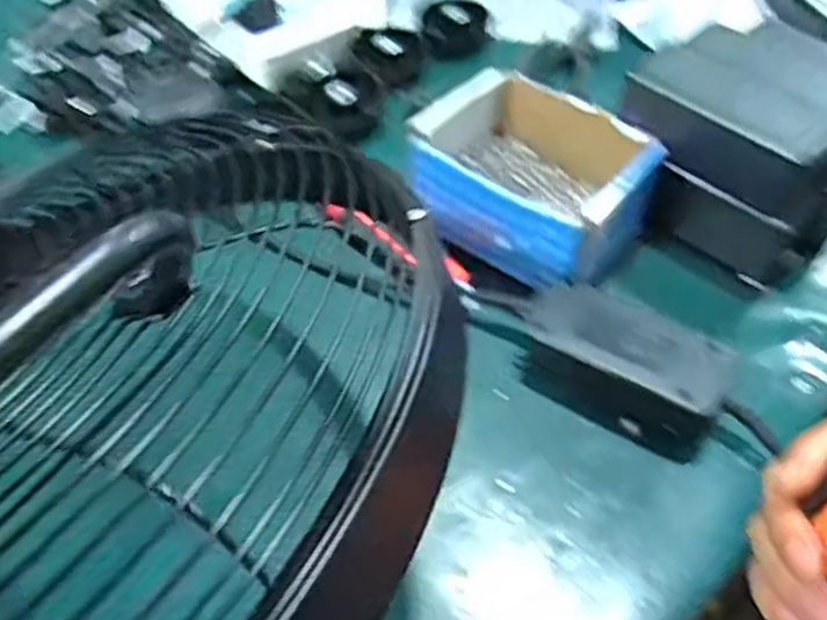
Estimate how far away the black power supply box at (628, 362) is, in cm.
47.4
